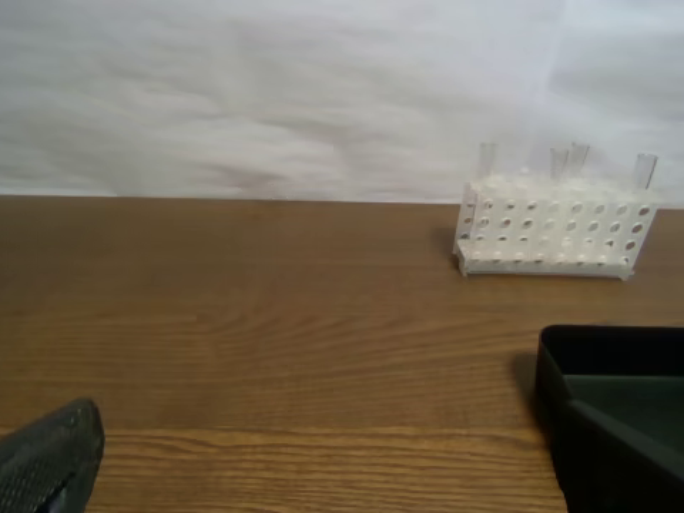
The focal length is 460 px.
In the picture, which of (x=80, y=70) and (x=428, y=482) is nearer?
(x=428, y=482)

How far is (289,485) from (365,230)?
344mm

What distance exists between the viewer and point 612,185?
0.48 m

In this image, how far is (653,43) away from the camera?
0.56 m

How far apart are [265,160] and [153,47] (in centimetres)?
18.7

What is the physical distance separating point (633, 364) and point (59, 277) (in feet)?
1.68

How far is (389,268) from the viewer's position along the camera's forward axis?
0.49 m

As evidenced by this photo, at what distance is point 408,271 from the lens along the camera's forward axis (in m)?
0.49

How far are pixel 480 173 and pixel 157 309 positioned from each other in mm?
435

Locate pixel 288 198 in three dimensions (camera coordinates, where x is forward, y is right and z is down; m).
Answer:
(0.642, -0.075, -0.080)

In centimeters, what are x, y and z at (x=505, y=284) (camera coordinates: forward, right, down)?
(47.4, 16.5, 2.8)

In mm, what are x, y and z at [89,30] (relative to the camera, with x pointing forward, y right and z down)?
(526, -296, -265)

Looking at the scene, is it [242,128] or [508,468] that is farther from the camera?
[242,128]

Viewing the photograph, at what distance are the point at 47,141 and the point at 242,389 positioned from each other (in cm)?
47.6

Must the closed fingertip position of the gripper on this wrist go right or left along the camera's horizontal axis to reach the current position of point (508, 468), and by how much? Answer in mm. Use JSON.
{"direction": "right", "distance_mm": 106}

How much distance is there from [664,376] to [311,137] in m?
0.45

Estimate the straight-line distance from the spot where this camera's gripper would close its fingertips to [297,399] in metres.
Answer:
0.24

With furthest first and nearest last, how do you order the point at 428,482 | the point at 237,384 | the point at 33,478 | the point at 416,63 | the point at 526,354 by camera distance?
1. the point at 416,63
2. the point at 526,354
3. the point at 237,384
4. the point at 428,482
5. the point at 33,478

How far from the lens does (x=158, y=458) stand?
0.28m

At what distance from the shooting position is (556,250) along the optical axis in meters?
0.48

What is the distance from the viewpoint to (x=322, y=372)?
351 millimetres

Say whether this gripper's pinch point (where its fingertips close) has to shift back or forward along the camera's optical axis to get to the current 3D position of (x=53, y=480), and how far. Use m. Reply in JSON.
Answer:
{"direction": "back", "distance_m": 0.017}

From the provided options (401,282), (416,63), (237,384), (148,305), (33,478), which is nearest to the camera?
(33,478)

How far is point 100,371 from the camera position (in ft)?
1.11

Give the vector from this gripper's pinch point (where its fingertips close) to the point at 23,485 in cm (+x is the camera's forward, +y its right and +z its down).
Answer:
(-2.5, -4.8, 0.1)

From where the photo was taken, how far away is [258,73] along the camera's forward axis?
0.56 meters

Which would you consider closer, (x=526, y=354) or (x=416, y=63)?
(x=526, y=354)
